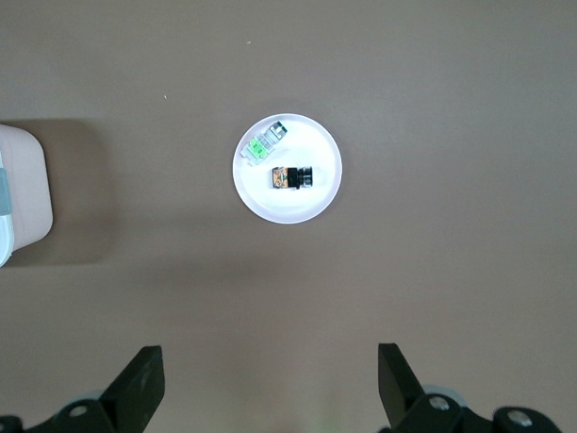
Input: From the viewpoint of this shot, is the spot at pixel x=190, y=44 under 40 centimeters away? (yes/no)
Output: No.
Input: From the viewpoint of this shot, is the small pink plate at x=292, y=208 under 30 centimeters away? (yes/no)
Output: No.
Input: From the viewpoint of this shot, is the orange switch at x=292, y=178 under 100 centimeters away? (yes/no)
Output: Yes.
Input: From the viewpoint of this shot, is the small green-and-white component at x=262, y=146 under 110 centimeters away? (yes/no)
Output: Yes.
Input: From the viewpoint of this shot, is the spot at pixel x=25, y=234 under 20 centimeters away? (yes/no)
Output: No.
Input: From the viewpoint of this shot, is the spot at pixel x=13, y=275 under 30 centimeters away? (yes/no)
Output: No.
